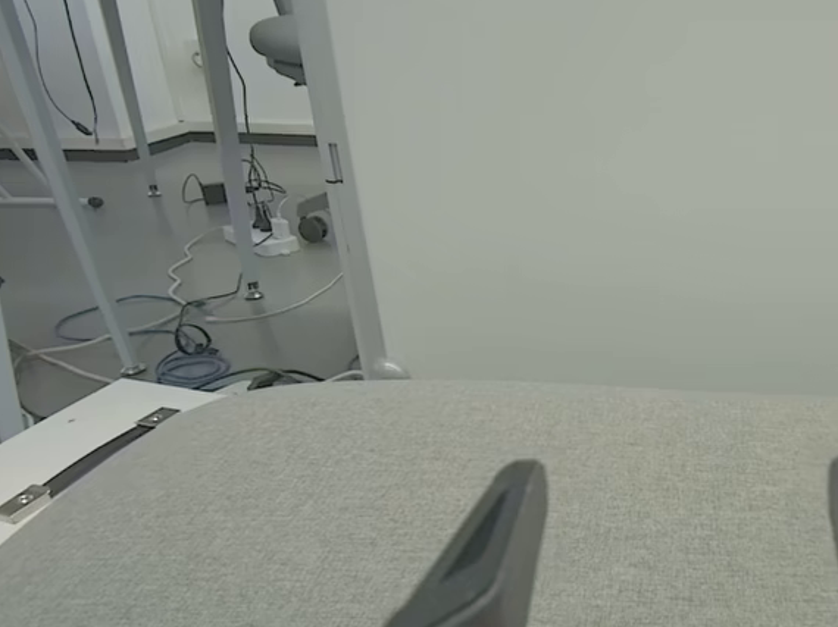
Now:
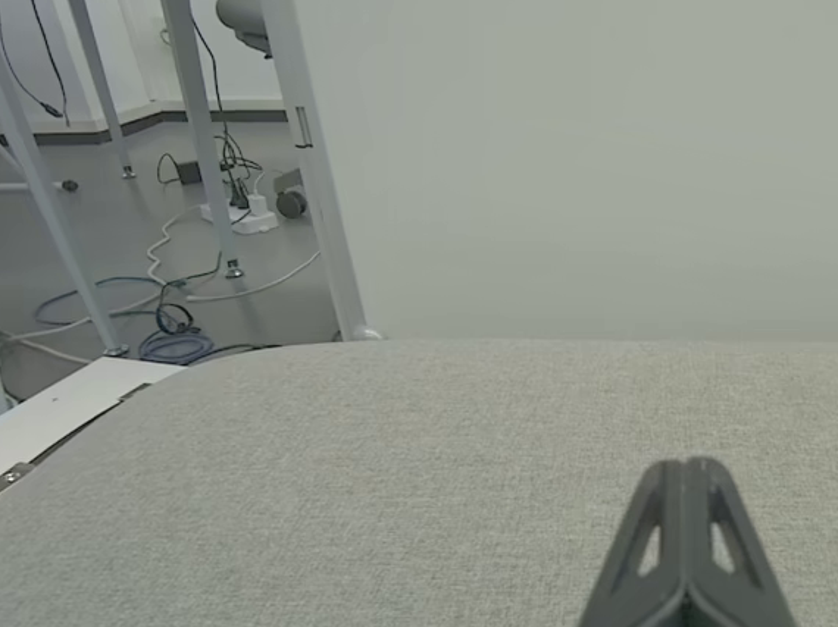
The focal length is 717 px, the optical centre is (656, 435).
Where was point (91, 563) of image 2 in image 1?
[109, 610]
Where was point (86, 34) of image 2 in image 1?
[119, 55]
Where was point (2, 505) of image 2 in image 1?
[19, 541]
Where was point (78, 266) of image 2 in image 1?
[100, 283]
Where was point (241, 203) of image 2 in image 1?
[264, 226]
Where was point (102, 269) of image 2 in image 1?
[123, 286]
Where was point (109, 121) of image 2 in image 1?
[137, 139]
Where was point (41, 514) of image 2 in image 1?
[59, 554]
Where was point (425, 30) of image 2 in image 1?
[460, 73]
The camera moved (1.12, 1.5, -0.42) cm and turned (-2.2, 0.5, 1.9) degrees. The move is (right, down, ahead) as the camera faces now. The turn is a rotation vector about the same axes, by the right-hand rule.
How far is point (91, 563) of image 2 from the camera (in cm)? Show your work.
Same point in image 1: (109, 610)
Lens distortion: too large to triangulate
Depth by eye ≈ 29.3 cm
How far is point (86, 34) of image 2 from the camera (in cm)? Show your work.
Same point in image 1: (119, 55)
Lens distortion: too large to triangulate
Depth by eye ≈ 200.6 cm
